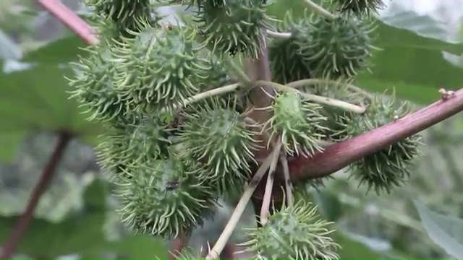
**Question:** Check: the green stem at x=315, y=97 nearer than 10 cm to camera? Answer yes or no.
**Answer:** No.

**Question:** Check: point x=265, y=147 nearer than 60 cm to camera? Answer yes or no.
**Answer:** Yes.

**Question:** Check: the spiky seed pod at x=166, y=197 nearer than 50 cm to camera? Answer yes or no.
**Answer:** Yes.

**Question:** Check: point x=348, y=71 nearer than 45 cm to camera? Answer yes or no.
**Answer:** Yes.

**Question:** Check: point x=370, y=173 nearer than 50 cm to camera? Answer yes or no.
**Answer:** Yes.

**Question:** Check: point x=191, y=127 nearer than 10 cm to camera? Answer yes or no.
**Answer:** No.

